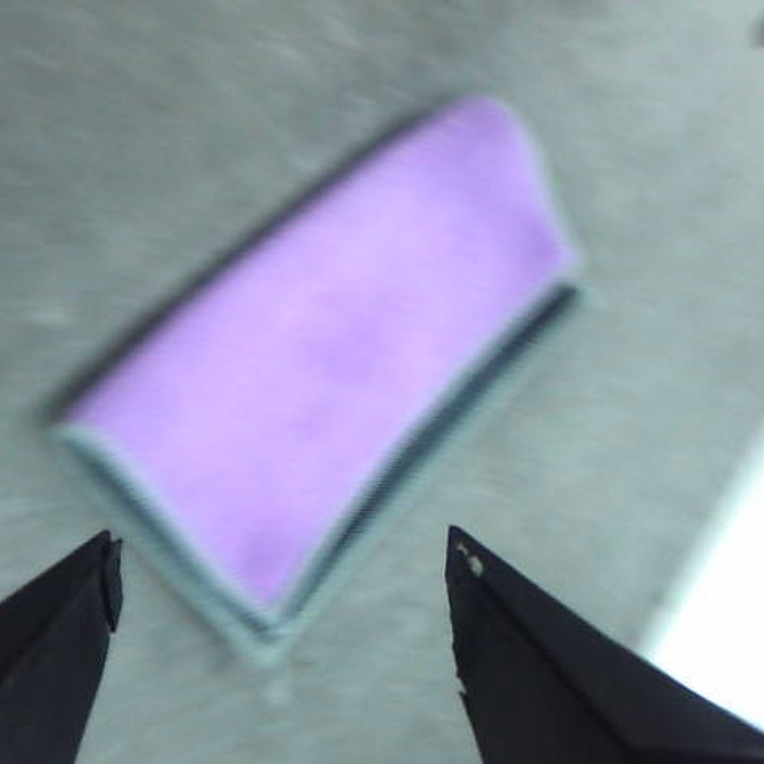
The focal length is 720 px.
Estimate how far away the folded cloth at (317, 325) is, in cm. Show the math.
Physical span ≈ 12.4 cm
Edges: (238, 246), (436, 444)
Span in pixels = √((436 - 238)² + (444 - 246)²) = 280 px
Distance from the camera = focal length × physical span / span in pixels = 720 × 12.4 / 280 = 31.9 cm
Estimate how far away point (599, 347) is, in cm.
39.3
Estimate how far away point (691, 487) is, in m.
0.418
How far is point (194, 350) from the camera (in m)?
0.262
